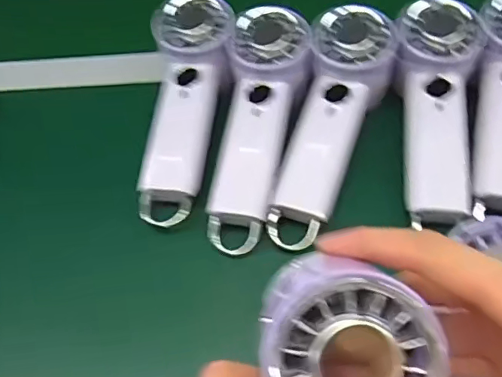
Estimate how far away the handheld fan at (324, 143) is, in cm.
39.5
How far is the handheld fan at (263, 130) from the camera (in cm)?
39.4
